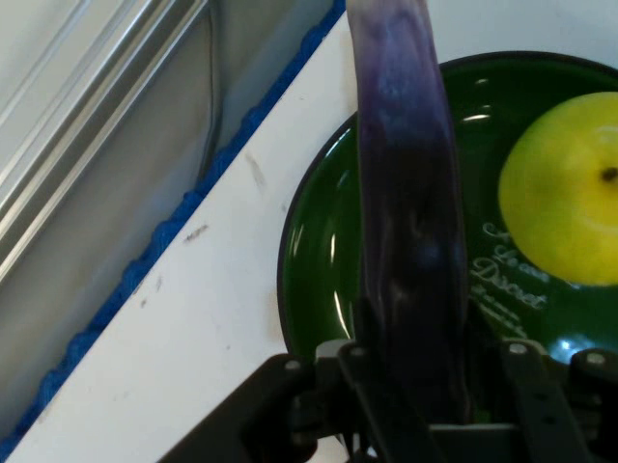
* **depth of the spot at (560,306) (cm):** 30.0
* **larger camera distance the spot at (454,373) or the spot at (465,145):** spot at (465,145)
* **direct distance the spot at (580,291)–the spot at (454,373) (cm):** 16.7
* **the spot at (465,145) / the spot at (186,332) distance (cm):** 19.9
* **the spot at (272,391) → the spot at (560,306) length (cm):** 22.2
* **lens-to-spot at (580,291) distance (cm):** 29.8
